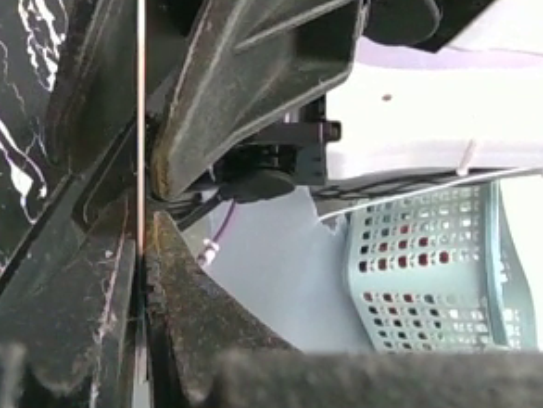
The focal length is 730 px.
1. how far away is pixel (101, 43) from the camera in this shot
15.4 cm
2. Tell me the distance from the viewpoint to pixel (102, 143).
16.3 cm
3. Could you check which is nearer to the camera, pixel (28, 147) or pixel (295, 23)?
Pixel (295, 23)
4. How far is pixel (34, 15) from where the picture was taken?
44.3 cm
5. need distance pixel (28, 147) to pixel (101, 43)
29.3 cm
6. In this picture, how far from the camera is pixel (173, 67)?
19.2 cm
